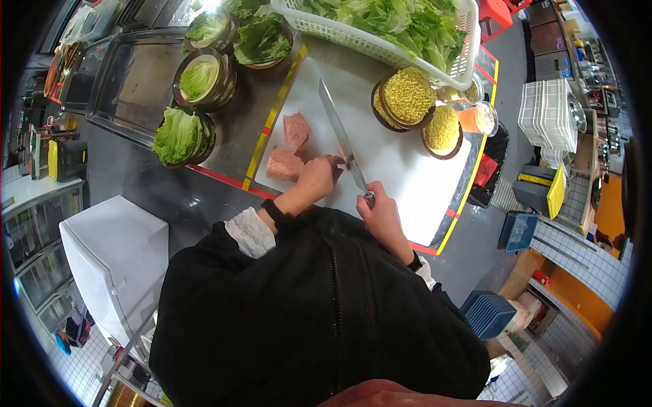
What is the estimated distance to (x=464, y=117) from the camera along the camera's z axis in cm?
46.4

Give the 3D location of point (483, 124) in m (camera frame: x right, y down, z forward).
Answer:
(0.431, -0.179, 0.405)

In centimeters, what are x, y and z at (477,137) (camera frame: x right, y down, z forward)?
(50.6, -17.7, 51.8)

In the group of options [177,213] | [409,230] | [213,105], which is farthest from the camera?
[177,213]

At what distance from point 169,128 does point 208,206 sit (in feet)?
3.62

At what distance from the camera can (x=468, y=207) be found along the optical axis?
1.52 meters

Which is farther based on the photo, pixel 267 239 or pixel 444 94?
pixel 444 94

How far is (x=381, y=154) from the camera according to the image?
513mm

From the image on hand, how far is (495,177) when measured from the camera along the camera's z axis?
2.464ft

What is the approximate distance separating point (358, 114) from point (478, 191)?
81.8 cm

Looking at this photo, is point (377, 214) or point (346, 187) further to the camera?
point (346, 187)

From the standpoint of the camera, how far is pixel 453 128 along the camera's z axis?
44.2cm

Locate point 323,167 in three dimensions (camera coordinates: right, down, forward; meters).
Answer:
(0.004, -0.046, 0.401)

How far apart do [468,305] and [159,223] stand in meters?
2.97

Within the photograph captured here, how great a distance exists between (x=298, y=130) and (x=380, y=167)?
0.769 ft

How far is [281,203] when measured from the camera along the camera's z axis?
0.38 meters

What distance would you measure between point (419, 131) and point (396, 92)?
0.553 feet

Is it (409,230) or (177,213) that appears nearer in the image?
(409,230)

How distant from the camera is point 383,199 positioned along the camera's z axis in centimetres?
36.5

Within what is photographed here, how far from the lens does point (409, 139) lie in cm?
49.9

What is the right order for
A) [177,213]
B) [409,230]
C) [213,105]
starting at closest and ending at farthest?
[213,105] < [409,230] < [177,213]

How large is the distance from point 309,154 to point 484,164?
3.135 feet

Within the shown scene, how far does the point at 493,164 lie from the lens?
0.78 metres
